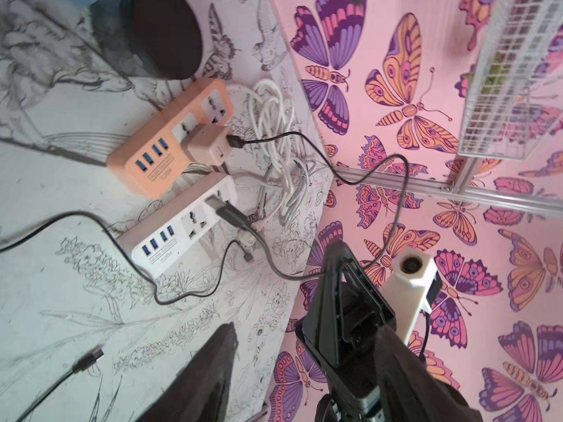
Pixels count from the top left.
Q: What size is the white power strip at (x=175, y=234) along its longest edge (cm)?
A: 15.4 cm.
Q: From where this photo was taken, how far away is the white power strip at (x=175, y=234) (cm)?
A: 28.7 cm.
